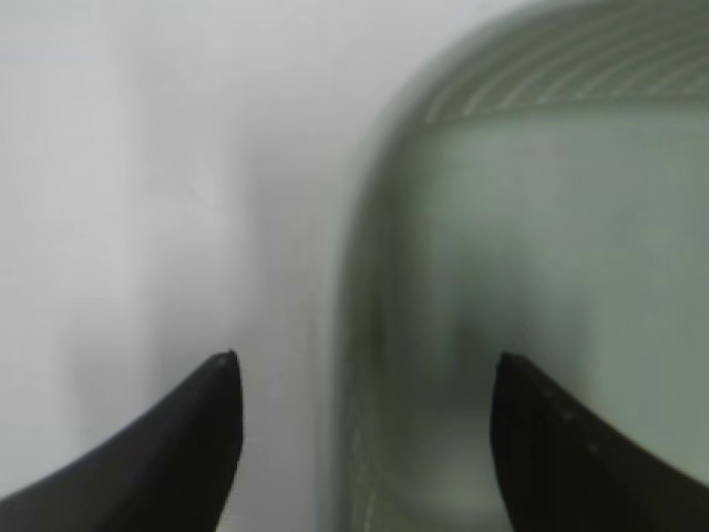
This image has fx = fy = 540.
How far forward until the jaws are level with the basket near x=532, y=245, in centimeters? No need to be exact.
4
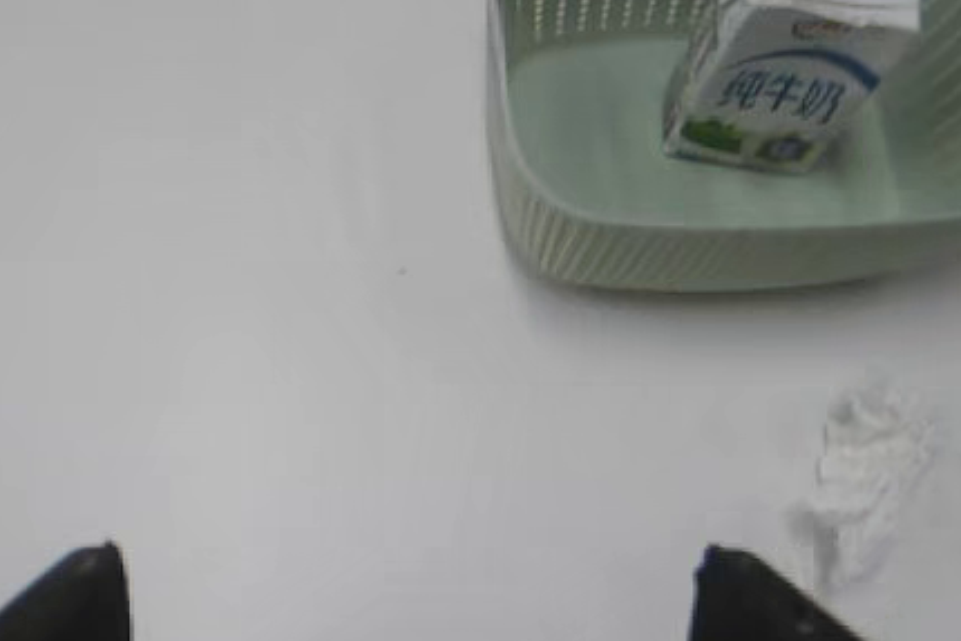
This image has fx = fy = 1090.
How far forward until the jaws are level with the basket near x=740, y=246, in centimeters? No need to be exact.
29
